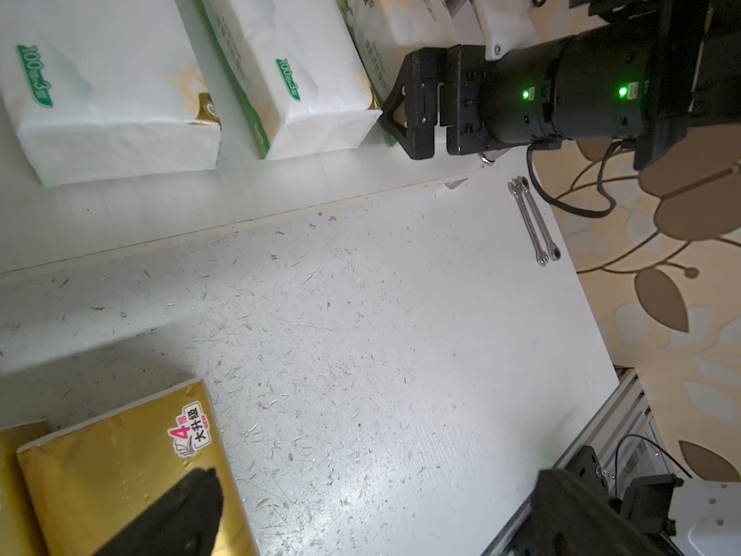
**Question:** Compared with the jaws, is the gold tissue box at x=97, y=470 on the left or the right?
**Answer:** Left

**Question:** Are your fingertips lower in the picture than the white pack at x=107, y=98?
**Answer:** Yes

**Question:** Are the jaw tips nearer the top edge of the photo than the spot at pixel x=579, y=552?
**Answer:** Yes

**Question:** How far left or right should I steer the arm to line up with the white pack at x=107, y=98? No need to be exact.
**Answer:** 13 cm to the left

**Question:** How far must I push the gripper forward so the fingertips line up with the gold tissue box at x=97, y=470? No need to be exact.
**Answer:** 5 cm

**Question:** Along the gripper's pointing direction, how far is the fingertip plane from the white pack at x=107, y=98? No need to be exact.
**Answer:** 12 cm

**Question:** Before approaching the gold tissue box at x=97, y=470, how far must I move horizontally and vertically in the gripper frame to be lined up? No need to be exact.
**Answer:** 14 cm to the left and 6 cm down

